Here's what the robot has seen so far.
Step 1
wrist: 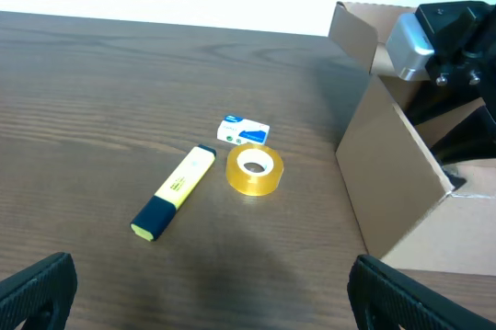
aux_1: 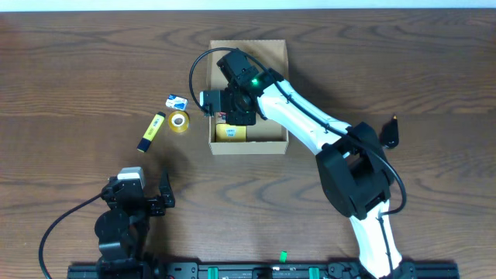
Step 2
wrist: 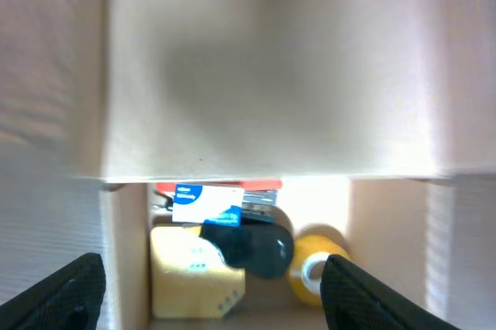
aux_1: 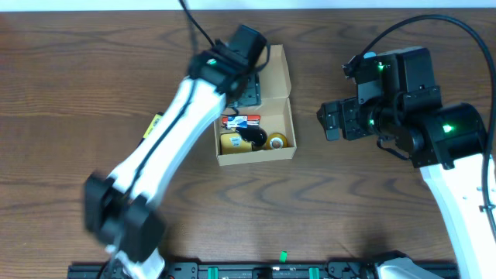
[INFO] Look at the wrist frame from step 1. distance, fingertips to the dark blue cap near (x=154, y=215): 0.159 m
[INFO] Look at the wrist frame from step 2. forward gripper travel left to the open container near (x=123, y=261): 0.070 m
